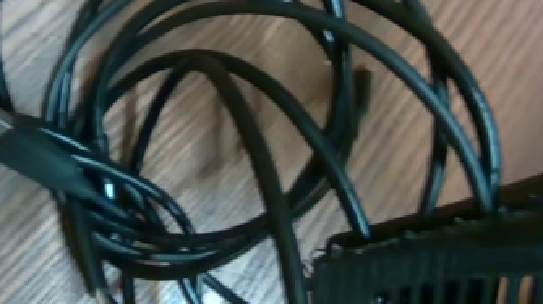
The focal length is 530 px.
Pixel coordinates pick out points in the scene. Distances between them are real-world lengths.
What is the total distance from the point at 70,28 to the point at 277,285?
138 mm

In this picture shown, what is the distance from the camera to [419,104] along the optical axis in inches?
10.70

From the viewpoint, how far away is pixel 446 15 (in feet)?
0.904

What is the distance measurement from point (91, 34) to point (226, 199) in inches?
3.30

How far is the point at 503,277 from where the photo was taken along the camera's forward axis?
0.123m

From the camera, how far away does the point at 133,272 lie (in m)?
0.175

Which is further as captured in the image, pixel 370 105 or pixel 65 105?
pixel 370 105

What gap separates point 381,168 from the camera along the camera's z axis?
262 millimetres

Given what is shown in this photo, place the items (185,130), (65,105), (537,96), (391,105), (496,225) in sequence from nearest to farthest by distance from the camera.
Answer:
(496,225)
(65,105)
(185,130)
(391,105)
(537,96)

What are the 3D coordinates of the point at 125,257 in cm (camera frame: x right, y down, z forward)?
(-4.9, 3.6, 17.1)

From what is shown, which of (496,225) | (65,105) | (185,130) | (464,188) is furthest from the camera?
(464,188)

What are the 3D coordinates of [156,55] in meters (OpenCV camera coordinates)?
(-0.042, -0.035, 0.189)

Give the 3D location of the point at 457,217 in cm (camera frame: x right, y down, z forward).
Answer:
(4.3, 1.6, 13.4)

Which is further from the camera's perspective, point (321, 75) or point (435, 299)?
point (321, 75)

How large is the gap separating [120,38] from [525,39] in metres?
0.232

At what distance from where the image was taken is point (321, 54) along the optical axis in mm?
234

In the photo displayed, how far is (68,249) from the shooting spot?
177 millimetres

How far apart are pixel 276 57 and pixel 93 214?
100 mm

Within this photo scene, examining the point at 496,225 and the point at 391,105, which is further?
the point at 391,105

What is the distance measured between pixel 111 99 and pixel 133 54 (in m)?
0.018

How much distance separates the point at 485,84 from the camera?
0.298m

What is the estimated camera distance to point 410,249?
0.425 ft

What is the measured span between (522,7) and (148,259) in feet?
0.806
